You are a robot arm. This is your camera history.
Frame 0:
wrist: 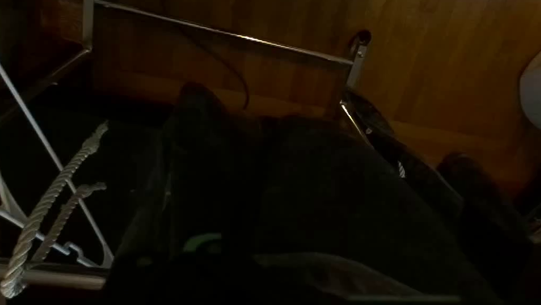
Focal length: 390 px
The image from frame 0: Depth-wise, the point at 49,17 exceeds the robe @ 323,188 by 24 inches.
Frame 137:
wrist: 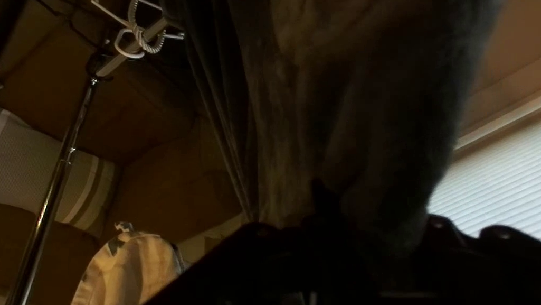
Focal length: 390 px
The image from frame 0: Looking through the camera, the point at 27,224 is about 15 inches away.
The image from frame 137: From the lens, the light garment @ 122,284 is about 13 inches away.
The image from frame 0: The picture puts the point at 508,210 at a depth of 18 inches.
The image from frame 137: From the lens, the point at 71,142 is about 27 inches away.
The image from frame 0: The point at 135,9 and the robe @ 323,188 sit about 35 inches from each other.
